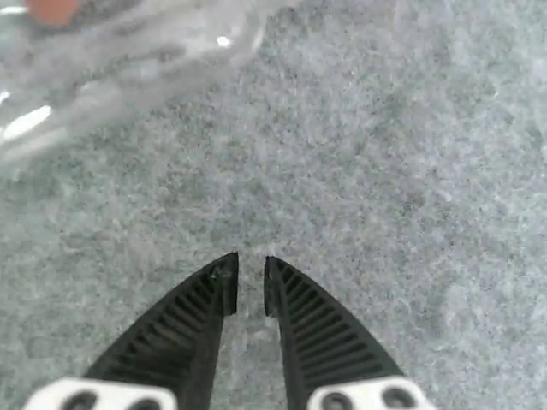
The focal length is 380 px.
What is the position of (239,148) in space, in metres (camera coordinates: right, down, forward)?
(-0.012, -0.020, 0.139)

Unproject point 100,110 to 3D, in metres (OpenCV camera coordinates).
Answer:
(-0.059, -0.032, 0.133)

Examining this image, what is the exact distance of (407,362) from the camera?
14.3cm

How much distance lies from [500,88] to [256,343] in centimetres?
14.0

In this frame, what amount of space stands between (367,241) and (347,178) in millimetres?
25

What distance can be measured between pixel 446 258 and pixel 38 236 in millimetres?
145

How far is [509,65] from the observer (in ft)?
0.521

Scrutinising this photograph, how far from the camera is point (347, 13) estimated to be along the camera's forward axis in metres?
0.149

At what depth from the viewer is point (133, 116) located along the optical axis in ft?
0.442

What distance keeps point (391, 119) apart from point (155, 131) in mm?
88

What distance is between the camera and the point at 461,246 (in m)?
0.150

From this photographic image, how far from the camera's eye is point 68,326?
0.126m

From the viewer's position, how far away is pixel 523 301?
152 mm

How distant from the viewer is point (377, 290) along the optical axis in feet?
0.470
